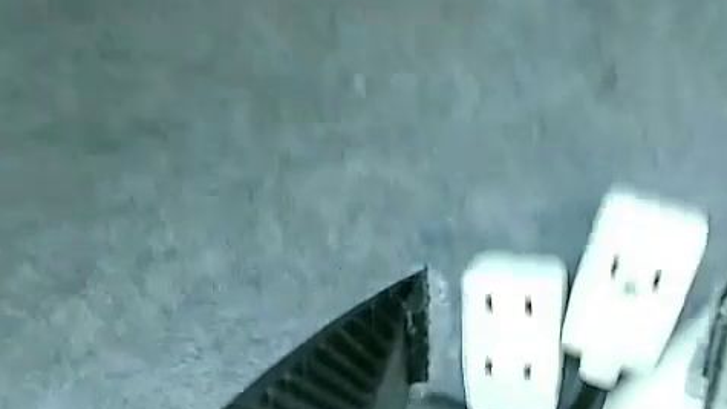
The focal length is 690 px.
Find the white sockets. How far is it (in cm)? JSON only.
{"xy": [515, 333], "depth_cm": 20.4}
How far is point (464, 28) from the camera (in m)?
0.216
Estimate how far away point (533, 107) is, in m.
0.213
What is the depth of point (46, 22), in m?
0.256
